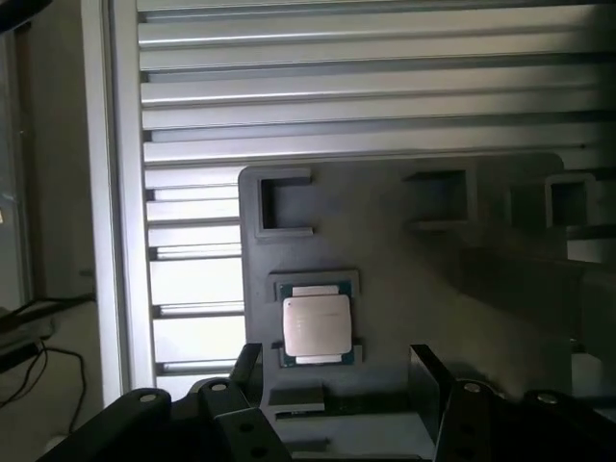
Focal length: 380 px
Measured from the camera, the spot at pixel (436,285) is 24.8 cm away.
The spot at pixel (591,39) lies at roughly 25.1 cm from the camera.
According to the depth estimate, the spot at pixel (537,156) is 24.8 cm from the camera.
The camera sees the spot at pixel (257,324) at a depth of 24.7 cm.
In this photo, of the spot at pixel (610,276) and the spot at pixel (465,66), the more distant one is the spot at pixel (465,66).
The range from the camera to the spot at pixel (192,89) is 25.1 cm.
